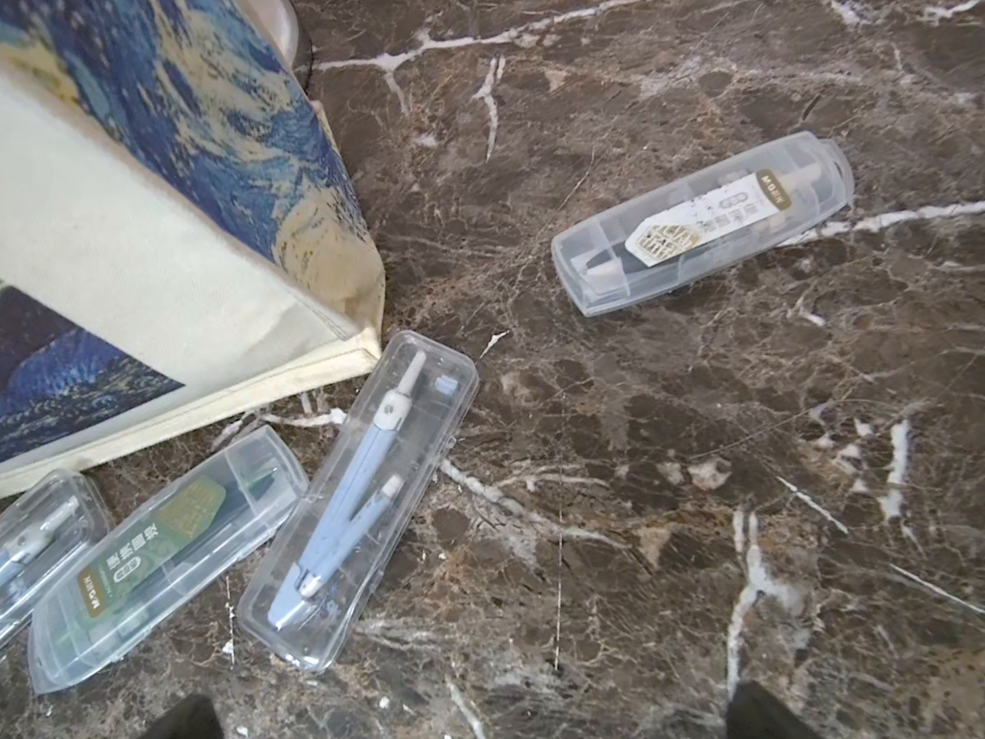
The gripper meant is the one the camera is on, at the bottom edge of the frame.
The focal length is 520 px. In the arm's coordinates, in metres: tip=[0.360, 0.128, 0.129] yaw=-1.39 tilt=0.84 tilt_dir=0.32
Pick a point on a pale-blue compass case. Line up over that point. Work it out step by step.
Pale-blue compass case: at (357, 500)
Going straight down, the gripper lands at: (520, 675)
Gap right in the image ≈ -0.068 m
Gap up in the image ≈ 0.064 m
Image right, in the arm's axes = (cos(yaw), sin(yaw)) = (cos(-1.39), sin(-1.39)) = (0.180, -0.984)
Image up, in the arm's axes = (-sin(yaw), cos(yaw)) = (0.984, 0.180)
Move = gap right × image right + gap up × image up = -0.068 × (0.180, -0.984) + 0.064 × (0.984, 0.180) = (0.051, 0.078) m
New position = tip + move = (0.360, 0.128) + (0.051, 0.078) = (0.411, 0.206) m
Distance to move = √(0.051² + 0.078²) = 0.093 m
Lined up already (within 0.02 m)? 0.093 ≥ 0.02, so no
